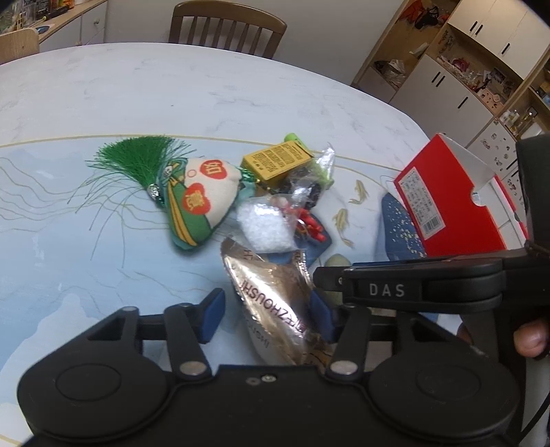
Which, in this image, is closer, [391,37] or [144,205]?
[144,205]

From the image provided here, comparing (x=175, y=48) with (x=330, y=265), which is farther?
(x=175, y=48)

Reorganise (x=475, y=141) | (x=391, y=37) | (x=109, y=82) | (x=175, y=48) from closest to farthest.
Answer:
(x=109, y=82)
(x=175, y=48)
(x=475, y=141)
(x=391, y=37)

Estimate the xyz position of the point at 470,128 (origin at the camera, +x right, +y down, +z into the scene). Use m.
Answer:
(1.654, -0.881, 1.496)

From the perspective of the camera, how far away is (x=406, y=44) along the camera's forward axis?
1.958 metres

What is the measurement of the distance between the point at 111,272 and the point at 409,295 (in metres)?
0.188

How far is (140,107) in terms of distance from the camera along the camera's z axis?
257mm

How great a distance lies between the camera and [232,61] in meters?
0.396

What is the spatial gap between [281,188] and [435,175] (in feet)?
0.725

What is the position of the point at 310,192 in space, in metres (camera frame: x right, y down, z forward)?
(0.035, -0.038, 0.224)

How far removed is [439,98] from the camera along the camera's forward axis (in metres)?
1.713

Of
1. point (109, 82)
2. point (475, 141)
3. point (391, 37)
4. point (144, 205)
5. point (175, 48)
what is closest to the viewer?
point (144, 205)

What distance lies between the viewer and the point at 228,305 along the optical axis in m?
0.182

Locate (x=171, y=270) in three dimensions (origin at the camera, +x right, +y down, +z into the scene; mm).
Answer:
(-73, 26, 180)

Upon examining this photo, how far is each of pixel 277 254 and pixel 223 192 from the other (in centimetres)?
7.1

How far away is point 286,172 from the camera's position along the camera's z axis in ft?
0.782

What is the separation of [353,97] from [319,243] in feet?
1.398

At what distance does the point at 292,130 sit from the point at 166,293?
0.262 metres

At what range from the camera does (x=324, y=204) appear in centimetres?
27.3

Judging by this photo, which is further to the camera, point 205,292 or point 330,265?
point 330,265

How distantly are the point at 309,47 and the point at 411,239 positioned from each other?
1.151 meters

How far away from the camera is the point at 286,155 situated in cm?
24.3

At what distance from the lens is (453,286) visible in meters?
0.077
